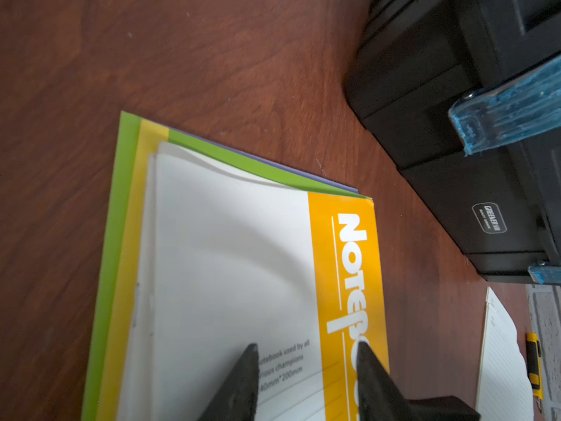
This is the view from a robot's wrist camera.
Query: What is the depth value of the notebook at 505,389?
[1] 133.2cm [2] 18.6cm [3] 35.9cm [4] 69.1cm
Result: 3
Query: If I wanted my jaws lined up with the notebook at 505,389, how far would I slide sideways?
[1] 29.8cm to the left [2] 29.8cm to the right
Result: 2
Query: wrist view, how much up or down to line the jaws with the notebook at 505,389?
[1] 29.3cm down [2] 29.3cm up
Result: 1
